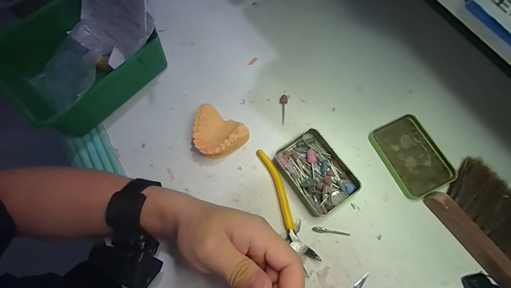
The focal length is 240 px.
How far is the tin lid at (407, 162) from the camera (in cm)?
30.8
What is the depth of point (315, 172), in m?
0.291
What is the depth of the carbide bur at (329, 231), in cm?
28.5
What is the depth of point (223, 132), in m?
0.297
